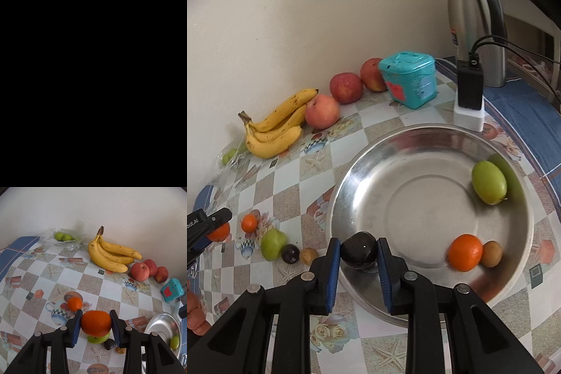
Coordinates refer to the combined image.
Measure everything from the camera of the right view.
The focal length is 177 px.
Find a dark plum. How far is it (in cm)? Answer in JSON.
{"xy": [358, 250], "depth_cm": 11.4}
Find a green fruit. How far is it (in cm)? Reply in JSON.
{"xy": [488, 182], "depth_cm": 14.6}
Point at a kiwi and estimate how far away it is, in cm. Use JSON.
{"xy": [491, 254], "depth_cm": 12.7}
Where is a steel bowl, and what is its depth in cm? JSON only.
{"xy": [415, 149], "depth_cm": 22.5}
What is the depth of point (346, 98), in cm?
33.4
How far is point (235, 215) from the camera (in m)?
0.35
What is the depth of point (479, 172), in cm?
15.7
